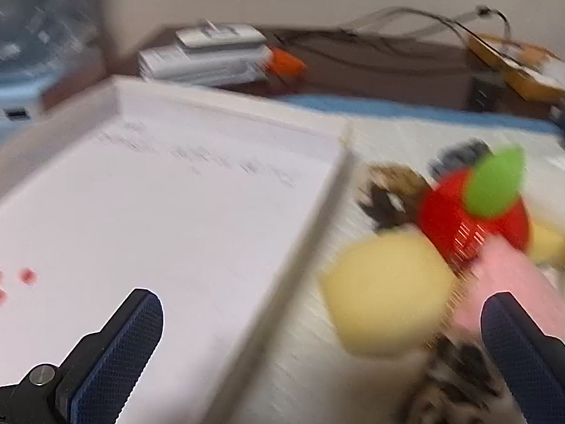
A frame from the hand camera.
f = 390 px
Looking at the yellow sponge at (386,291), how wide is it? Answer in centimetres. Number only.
6.0
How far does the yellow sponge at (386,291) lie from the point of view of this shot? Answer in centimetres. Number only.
16.8
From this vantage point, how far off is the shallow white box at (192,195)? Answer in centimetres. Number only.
26.6
